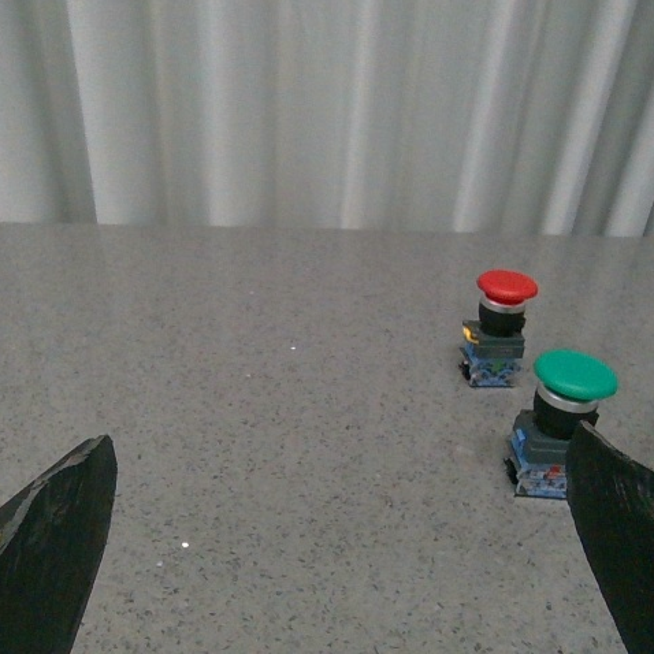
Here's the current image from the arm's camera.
the red-capped button at <508, 288> lateral position vs fingertips (metres) = right by 0.136
the green-capped button at <572, 374> horizontal side vs hand = right
forward reach from the jaw tips to the green-capped button at <572, 374> (metres) = 0.142
